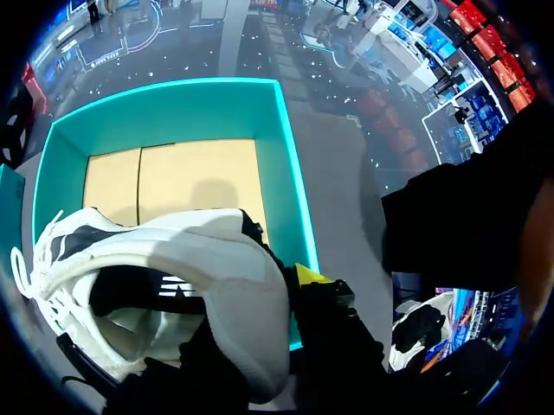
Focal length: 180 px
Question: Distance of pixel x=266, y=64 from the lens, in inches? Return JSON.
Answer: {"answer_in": 15.5}

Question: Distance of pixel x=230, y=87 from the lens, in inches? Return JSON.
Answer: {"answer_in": 7.3}

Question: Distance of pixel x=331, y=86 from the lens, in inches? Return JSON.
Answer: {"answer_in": 17.7}

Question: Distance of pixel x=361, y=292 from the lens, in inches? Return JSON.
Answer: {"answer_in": 12.4}

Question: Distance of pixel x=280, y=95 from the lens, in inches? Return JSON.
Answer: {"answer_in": 7.7}

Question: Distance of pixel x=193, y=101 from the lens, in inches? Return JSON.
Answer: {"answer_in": 7.5}

